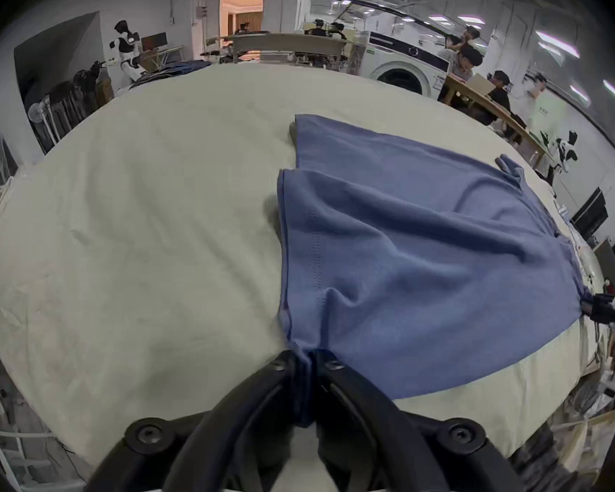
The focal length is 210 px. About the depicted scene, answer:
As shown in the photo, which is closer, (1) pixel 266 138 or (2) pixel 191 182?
(2) pixel 191 182

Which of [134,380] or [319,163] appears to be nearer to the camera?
[134,380]

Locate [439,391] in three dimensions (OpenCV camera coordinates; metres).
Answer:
(0.104, 0.111, 0.114)

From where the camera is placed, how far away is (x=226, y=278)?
12.6 cm

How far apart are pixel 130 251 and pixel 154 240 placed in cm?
2.2

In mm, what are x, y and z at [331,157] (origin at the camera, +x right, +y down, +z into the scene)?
(22, -81, 178)

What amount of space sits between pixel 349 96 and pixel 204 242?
44.7 cm

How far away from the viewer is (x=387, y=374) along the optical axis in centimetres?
11.7

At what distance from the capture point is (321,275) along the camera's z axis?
124 millimetres

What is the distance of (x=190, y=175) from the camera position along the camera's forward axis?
0.165 m

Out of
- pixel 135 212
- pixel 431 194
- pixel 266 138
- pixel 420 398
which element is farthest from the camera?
pixel 266 138

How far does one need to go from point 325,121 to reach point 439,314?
21.4cm

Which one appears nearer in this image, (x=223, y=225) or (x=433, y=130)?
(x=223, y=225)

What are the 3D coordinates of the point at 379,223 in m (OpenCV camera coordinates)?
(0.055, -0.017, 0.153)

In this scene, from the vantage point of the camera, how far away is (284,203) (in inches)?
5.20

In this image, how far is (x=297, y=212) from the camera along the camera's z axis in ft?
0.435

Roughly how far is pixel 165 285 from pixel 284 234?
0.087 metres

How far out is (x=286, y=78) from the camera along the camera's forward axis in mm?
441

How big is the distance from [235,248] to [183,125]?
0.227 m

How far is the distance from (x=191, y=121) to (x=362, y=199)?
26.2 cm

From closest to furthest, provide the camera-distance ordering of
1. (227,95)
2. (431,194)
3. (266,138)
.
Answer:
(431,194) → (266,138) → (227,95)

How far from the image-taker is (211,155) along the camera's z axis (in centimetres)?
18.4

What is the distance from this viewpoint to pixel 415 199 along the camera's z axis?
0.564 feet
